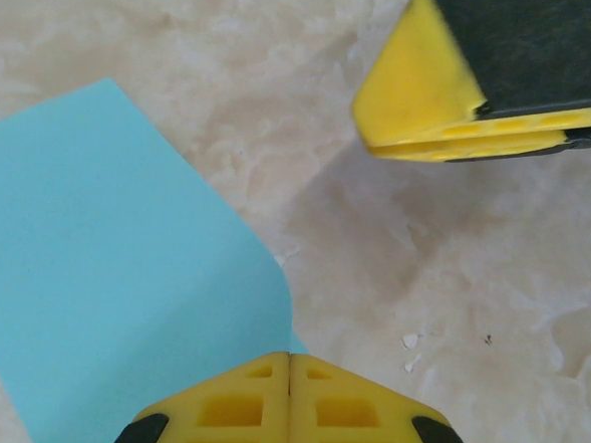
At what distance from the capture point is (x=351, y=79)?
9.72 inches

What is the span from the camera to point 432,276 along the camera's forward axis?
204 mm

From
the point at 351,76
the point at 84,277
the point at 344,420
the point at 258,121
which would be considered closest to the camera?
the point at 344,420

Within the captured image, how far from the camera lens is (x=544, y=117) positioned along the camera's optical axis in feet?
0.306

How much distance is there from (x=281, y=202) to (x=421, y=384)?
107 mm

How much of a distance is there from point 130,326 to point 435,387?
5.38 inches

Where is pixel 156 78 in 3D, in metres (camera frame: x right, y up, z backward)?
(-0.074, 0.075, -0.208)

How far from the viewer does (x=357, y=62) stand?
0.255m

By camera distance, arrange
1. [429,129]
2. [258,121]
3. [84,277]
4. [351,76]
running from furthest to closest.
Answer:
[351,76] > [258,121] > [84,277] > [429,129]

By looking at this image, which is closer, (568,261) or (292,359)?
(292,359)

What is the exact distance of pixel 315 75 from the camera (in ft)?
0.787

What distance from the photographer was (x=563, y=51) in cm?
8.7

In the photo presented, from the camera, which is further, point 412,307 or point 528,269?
point 528,269

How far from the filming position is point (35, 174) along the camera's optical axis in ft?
0.554

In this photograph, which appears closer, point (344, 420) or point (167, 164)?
point (344, 420)

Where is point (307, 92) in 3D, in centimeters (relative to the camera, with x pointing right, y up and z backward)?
(0.7, 7.5, -23.3)

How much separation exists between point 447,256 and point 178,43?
0.620 feet

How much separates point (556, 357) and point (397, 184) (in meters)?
0.121

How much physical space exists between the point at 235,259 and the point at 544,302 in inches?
6.69

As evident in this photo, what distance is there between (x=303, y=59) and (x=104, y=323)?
18.4cm

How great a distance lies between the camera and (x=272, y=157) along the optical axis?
8.16 inches

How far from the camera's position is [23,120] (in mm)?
179

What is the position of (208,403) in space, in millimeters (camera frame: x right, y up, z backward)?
(-16, -32, -69)
